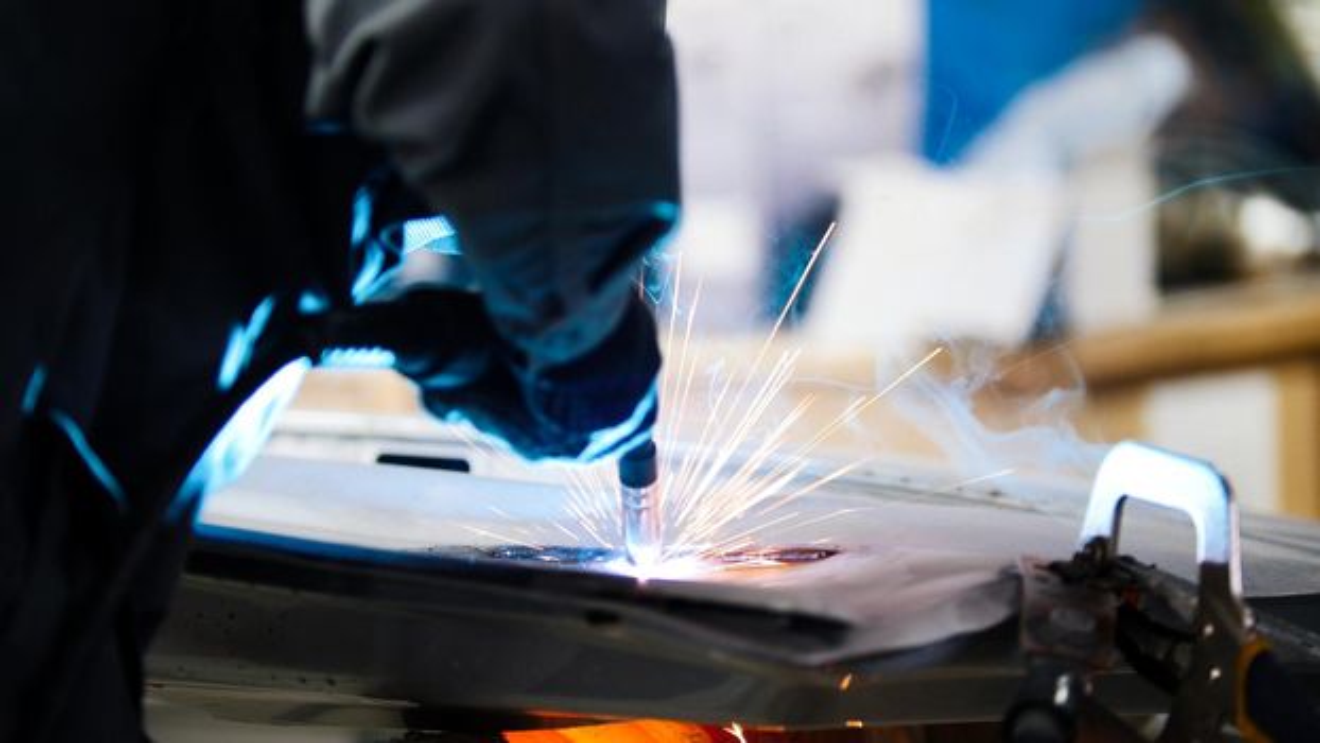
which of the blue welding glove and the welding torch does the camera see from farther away the welding torch
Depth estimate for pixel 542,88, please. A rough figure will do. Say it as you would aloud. eighty-five centimetres
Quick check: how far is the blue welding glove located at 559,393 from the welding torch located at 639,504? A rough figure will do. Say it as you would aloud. seventeen centimetres
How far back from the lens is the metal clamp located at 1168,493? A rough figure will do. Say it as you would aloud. ninety-nine centimetres
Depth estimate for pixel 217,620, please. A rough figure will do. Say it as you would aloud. one hundred three centimetres
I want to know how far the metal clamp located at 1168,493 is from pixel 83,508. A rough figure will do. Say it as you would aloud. fifty-five centimetres
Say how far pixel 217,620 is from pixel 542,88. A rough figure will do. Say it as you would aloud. thirty-seven centimetres
